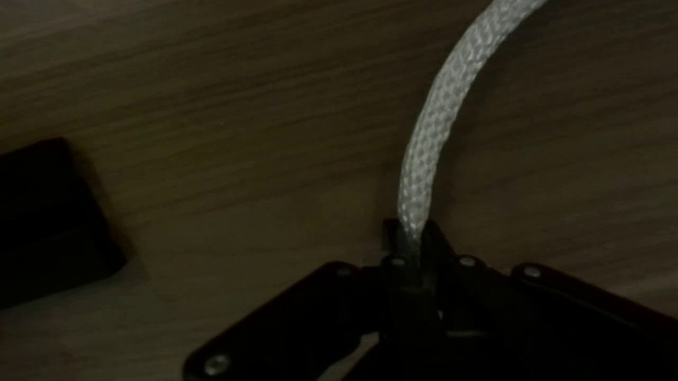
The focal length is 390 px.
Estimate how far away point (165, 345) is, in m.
0.207
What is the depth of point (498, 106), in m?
0.172
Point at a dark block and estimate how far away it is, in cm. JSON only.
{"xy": [47, 222], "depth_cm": 17.4}
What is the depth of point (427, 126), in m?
0.152
